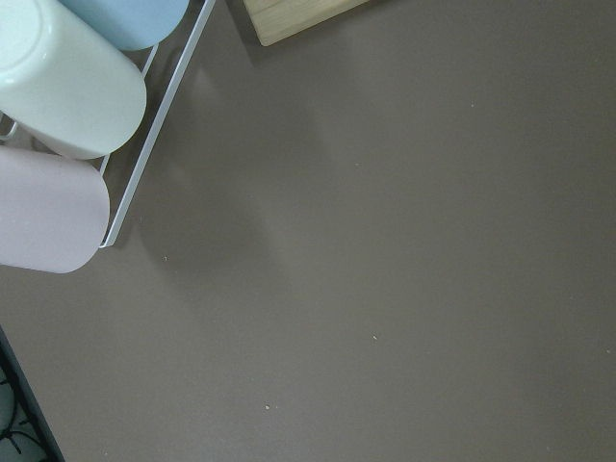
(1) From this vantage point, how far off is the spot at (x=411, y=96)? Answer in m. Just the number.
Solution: 0.353
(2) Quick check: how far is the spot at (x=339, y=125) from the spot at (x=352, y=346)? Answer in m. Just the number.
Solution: 0.183
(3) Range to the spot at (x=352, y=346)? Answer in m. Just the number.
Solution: 0.375
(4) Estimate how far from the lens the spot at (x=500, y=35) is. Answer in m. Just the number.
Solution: 0.345
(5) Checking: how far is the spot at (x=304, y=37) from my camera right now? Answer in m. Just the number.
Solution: 0.354
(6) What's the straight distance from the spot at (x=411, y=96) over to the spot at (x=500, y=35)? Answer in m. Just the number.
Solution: 0.082
